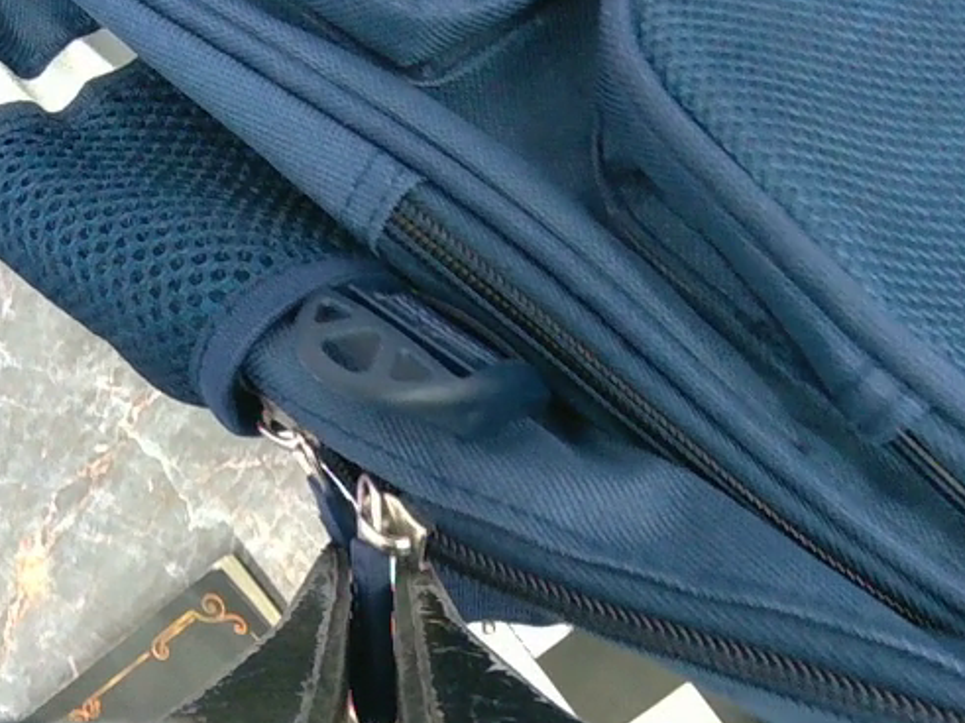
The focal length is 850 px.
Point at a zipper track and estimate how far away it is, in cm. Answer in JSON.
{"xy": [417, 230], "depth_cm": 12.5}
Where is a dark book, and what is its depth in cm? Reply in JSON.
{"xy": [197, 637], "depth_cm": 28.1}
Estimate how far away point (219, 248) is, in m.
0.130
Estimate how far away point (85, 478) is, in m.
0.297
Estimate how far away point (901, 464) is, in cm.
10.9
